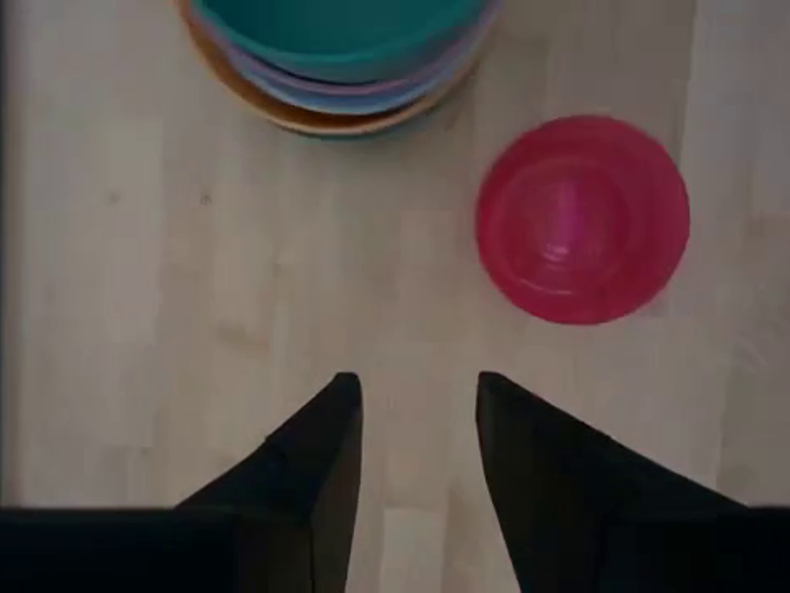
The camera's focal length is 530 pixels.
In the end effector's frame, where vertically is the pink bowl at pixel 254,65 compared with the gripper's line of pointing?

up 2.9 inches

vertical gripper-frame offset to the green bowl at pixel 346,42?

up 3.2 inches

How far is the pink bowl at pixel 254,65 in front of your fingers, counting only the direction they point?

6.0 inches

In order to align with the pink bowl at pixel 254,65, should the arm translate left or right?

left

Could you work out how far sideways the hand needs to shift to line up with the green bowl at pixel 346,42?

left 0.9 inches

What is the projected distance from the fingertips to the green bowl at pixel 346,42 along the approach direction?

5.8 inches

